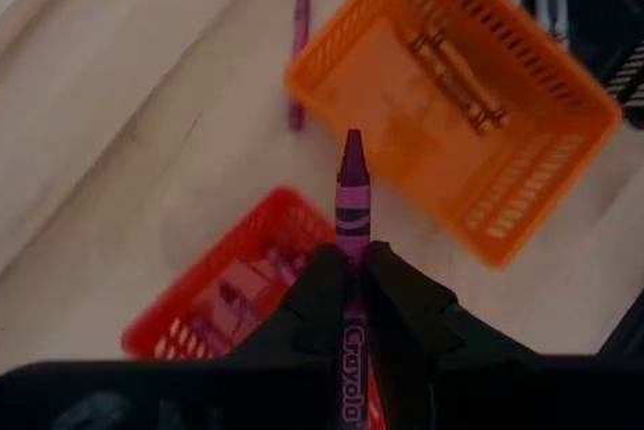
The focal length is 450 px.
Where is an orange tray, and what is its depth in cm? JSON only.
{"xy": [431, 68], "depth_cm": 28.2}
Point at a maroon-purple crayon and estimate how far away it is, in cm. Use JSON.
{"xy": [351, 194], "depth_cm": 9.6}
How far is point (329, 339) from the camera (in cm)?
6.1
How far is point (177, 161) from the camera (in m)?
0.27
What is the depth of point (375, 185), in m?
0.28
